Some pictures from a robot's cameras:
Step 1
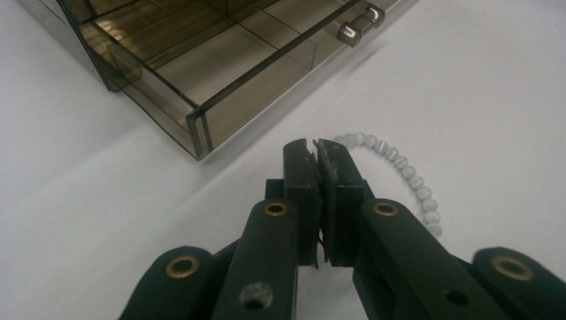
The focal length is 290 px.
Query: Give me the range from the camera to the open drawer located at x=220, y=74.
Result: 6.1 inches
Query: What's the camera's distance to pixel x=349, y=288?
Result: 4.3 inches
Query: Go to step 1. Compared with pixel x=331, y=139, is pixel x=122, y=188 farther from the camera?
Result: no
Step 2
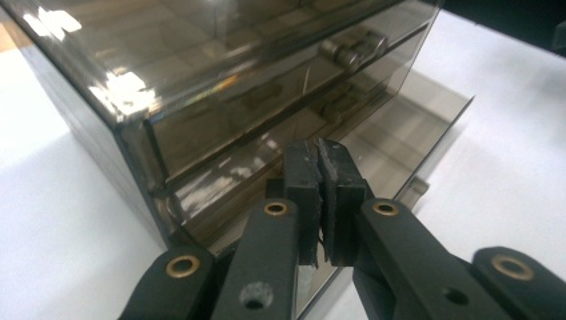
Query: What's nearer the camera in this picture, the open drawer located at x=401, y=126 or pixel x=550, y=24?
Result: the open drawer located at x=401, y=126
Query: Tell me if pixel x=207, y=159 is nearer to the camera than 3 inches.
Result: no
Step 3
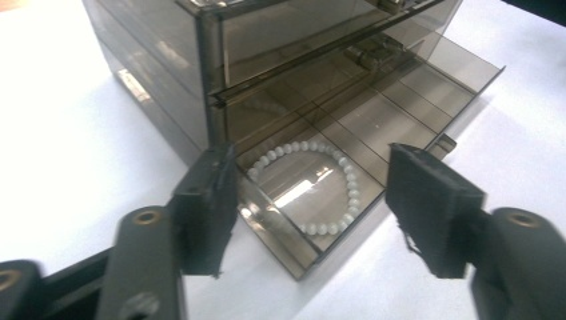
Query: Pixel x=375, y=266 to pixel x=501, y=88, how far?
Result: 8.9 inches
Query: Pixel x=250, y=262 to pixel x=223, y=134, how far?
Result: 2.6 inches
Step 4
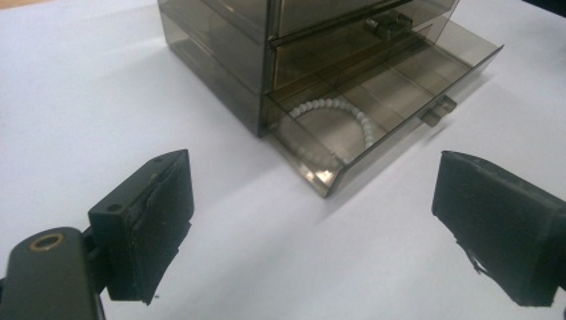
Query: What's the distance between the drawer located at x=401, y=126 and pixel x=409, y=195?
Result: 1.8 inches
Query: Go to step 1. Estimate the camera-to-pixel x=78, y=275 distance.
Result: 4.0 inches
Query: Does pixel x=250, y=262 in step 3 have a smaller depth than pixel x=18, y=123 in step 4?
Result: yes
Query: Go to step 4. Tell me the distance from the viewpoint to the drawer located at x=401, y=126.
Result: 7.1 inches
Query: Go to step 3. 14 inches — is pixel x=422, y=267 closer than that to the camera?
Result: yes
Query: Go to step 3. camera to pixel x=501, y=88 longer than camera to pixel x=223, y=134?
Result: yes
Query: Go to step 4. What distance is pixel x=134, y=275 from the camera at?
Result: 2.5 inches
